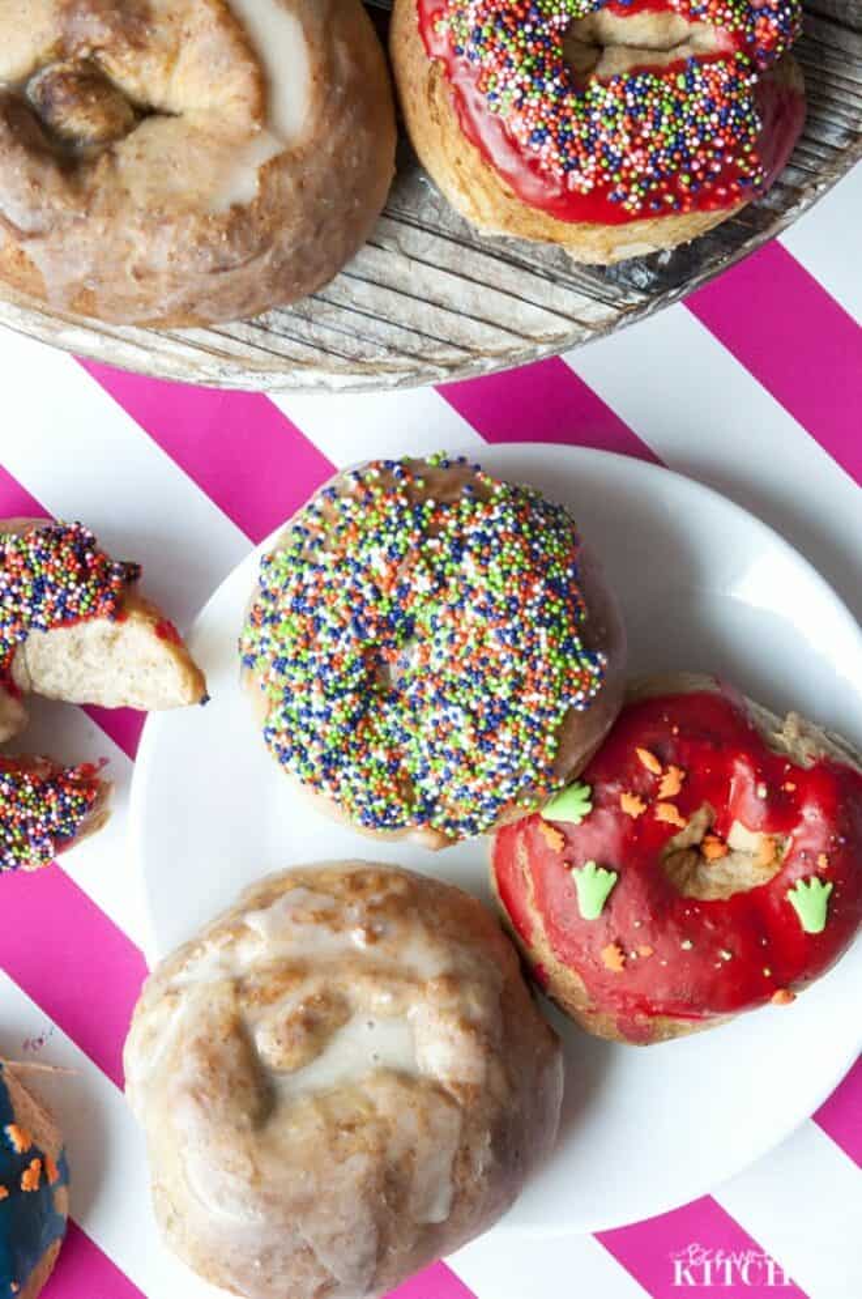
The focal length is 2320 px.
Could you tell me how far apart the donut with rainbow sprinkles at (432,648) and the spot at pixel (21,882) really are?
It's about 5.7 in.
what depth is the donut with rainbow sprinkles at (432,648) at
20.2 in.
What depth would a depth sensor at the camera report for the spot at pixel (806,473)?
Roughly 22.8 in from the viewpoint.
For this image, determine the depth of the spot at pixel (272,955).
Roughly 20.7 in.
